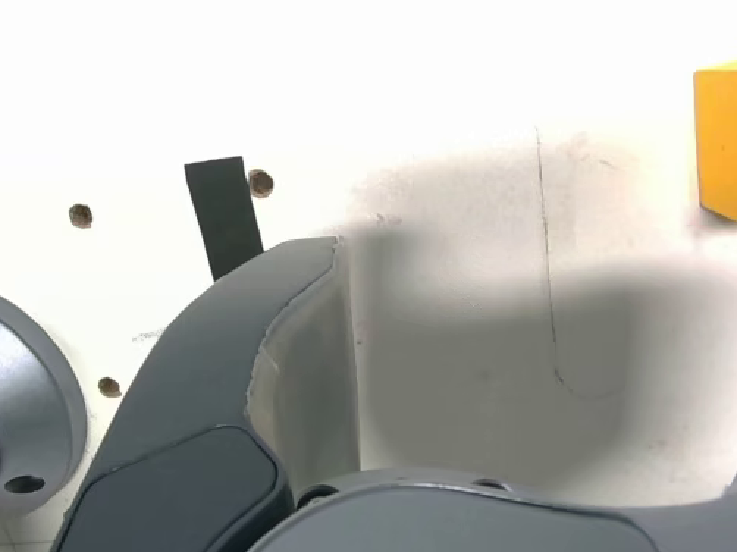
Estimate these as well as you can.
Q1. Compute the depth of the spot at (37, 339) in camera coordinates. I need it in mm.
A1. 203mm

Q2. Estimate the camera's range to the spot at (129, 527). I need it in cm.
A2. 6.2cm

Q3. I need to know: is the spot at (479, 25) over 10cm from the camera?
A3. yes

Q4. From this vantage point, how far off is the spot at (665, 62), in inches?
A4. 6.6in

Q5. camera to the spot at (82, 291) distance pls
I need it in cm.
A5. 20.0cm

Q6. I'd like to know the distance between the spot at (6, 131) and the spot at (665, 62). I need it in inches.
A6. 8.0in

